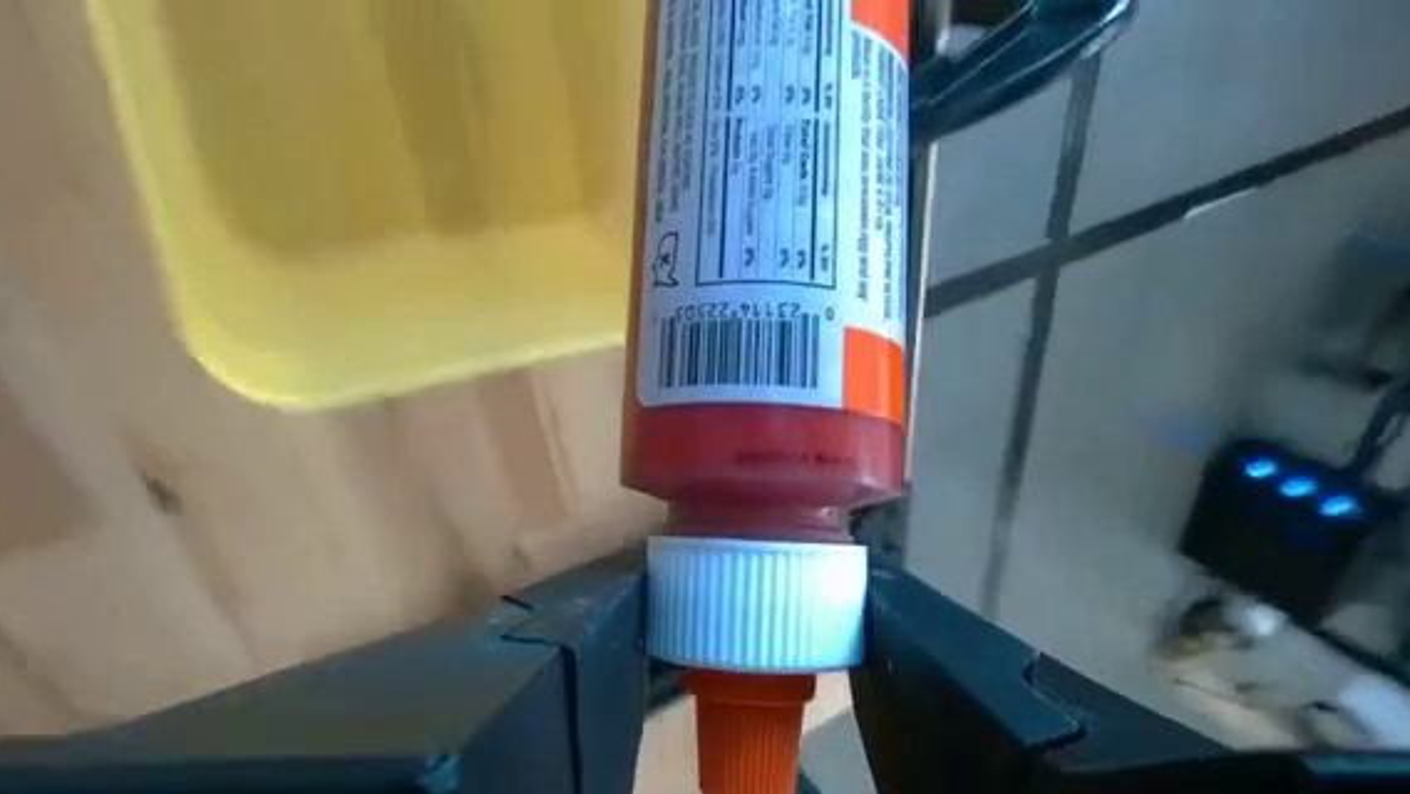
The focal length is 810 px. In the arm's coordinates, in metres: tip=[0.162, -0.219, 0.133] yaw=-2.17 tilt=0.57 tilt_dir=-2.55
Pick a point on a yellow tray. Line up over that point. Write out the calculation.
Yellow tray: at (378, 140)
Where the gripper would land: (439, 265)
Gap right in the picture ≈ -0.010 m
Gap up in the picture ≈ 0.033 m
Picture right, in the arm's axes = (cos(yaw), sin(yaw)) = (cos(-2.17), sin(-2.17)) = (-0.564, -0.826)
Picture up, in the arm's axes = (-sin(yaw), cos(yaw)) = (0.826, -0.564)
Move = gap right · picture right + gap up · picture up = -0.010 · (-0.564, -0.826) + 0.033 · (0.826, -0.564) = (0.033, -0.010) m
Target = tip + move = (0.162, -0.219) + (0.033, -0.010) = (0.195, -0.229) m
Length of the move = √(0.033² + (-0.010)²) = 0.034 m
Lined up to begin with (within 0.02 m)? 0.034 ≥ 0.02, so no
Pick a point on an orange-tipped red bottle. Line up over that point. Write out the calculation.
Orange-tipped red bottle: at (765, 385)
Where the gripper would land: (439, 265)
Gap right in the picture ≈ -0.005 m (measured parallel to the ground, though from here the point appears right of the landing spot)
Gap up in the picture ≈ 0.033 m (measured parallel to the ground, though from here the point appears below the landing spot)
Picture right, in the arm's axes = (cos(yaw), sin(yaw)) = (cos(-2.17), sin(-2.17)) = (-0.564, -0.826)
Picture up, in the arm's axes = (-sin(yaw), cos(yaw)) = (0.826, -0.564)
Move = gap right · picture right + gap up · picture up = -0.005 · (-0.564, -0.826) + 0.033 · (0.826, -0.564) = (0.030, -0.014) m
Target = tip + move = (0.162, -0.219) + (0.030, -0.014) = (0.192, -0.233) m
Length of the move = √(0.030² + (-0.014)²) = 0.033 m
Lined up to begin with (within 0.02 m)? 0.033 ≥ 0.02, so no
